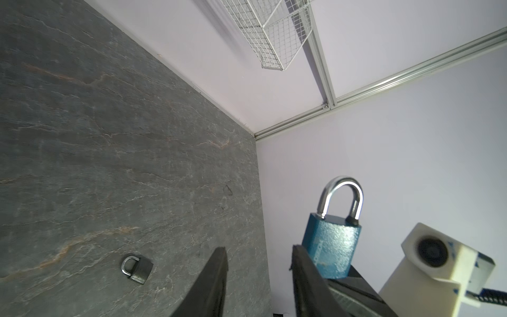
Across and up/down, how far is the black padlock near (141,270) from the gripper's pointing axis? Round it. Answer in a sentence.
Move 0.20 m left and 0.22 m down.
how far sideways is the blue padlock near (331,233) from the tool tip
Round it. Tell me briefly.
For the blue padlock near (331,233): 0.05 m right.
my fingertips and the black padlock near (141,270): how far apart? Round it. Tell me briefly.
0.32 m away.
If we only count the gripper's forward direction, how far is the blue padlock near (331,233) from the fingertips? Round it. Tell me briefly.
0.02 m in the pointing direction.
